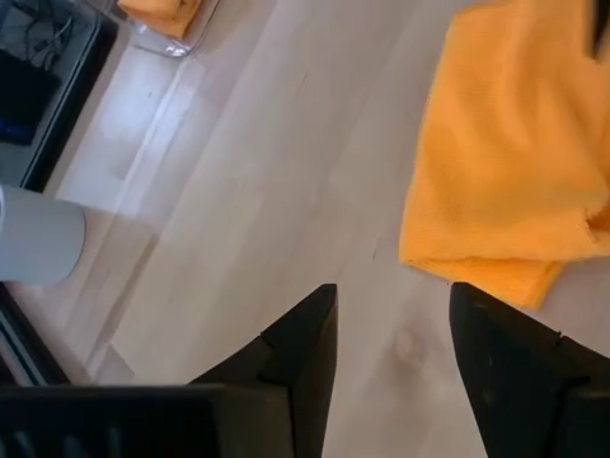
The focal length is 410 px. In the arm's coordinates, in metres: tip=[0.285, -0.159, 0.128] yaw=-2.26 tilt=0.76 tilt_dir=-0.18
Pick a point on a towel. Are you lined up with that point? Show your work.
Towel: at (543, 125)
Spot straight below the gripper: (473, 333)
Offset right in the picture: about 0.050 m
Offset up in the picture: about 0.105 m
Picture right, in the arm's axes = (cos(yaw), sin(yaw)) = (cos(-2.26), sin(-2.26)) = (-0.636, -0.772)
Picture up, in the arm's axes = (-sin(yaw), cos(yaw)) = (0.772, -0.636)
Move = offset right * picture right + offset up * picture up = 0.050 * (-0.636, -0.772) + 0.105 * (0.772, -0.636) = (0.049, -0.105) m
New position = tip + move = (0.285, -0.159) + (0.049, -0.105) = (0.334, -0.264) m
Length of the move = sqrt(0.049^2 + (-0.105)^2) = 0.116 m
Lined up (within 0.02 m)? 0.116 >= 0.02, so no
